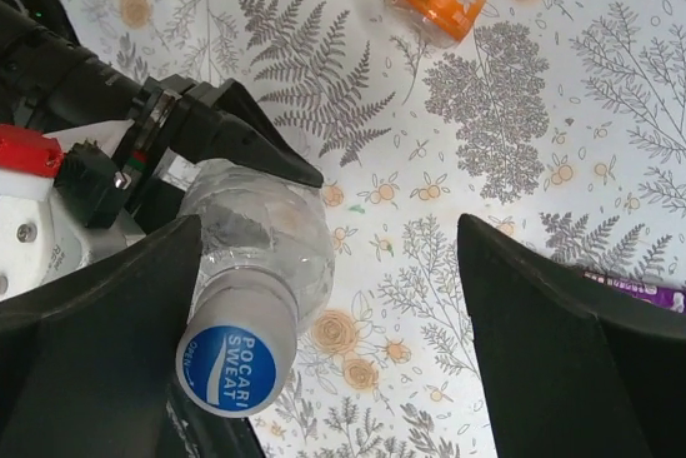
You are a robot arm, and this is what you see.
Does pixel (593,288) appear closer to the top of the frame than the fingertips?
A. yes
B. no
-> B
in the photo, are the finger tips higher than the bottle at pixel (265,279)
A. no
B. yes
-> B
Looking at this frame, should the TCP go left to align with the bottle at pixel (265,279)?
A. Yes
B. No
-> A
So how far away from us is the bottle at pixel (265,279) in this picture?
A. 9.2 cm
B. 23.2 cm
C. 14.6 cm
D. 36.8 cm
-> C
